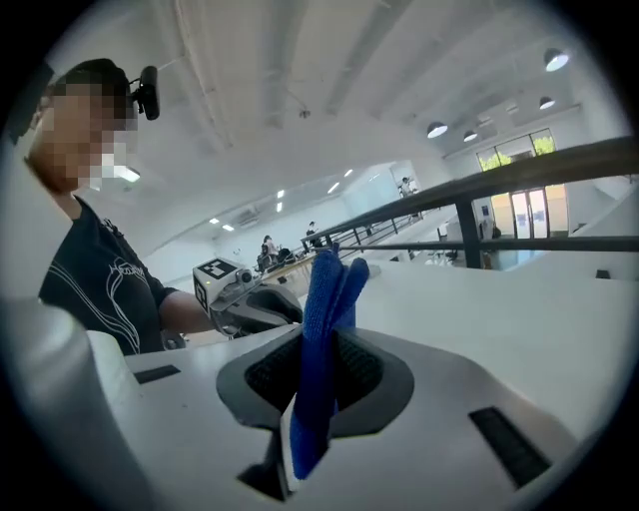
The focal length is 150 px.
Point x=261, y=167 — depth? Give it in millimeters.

Roughly 3011 mm.

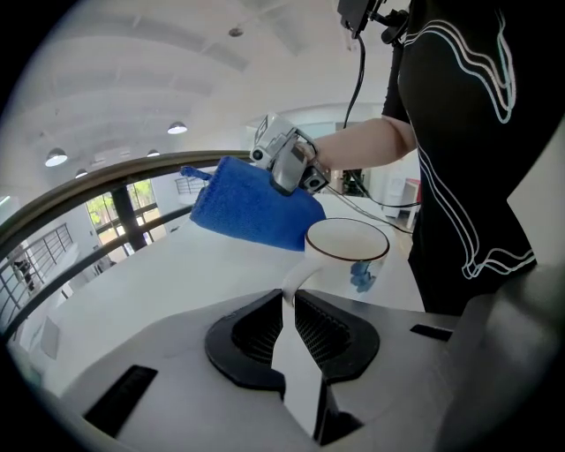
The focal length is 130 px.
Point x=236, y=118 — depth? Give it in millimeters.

Roughly 3172 mm.

